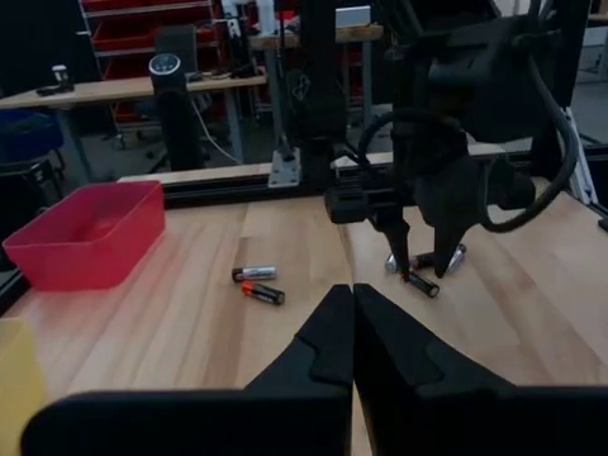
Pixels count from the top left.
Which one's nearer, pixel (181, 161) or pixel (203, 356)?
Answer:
pixel (203, 356)
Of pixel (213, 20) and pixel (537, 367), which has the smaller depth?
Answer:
pixel (537, 367)
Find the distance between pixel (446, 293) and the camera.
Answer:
412mm
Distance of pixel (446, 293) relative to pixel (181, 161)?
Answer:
1431mm
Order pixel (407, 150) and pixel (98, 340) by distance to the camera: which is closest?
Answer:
pixel (407, 150)
